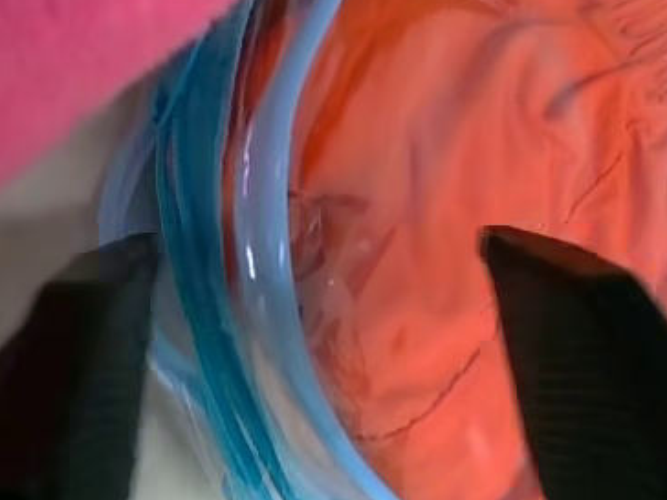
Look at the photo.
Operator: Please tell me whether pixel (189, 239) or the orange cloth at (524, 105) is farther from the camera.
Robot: orange cloth at (524, 105)
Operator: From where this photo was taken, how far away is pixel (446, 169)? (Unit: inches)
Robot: 5.0
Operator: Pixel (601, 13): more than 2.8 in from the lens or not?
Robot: Yes.
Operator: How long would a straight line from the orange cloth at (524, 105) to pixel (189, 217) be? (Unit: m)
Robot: 0.070
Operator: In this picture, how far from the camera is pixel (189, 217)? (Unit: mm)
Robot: 103
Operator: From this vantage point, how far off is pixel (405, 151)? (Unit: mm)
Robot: 121
